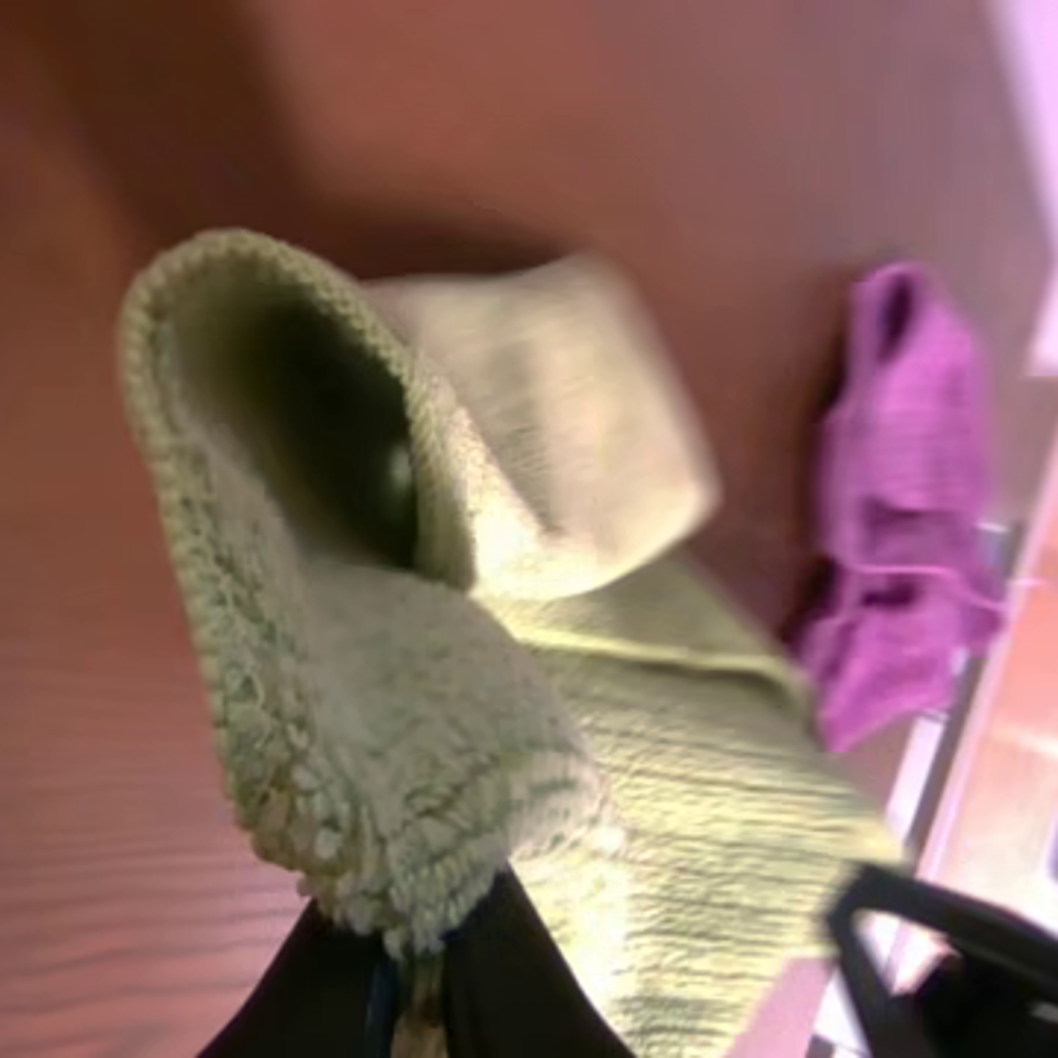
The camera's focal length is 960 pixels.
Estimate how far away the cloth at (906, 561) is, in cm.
60.6
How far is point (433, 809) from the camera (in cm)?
7.4
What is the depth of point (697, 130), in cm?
34.5
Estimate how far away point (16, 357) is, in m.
0.183
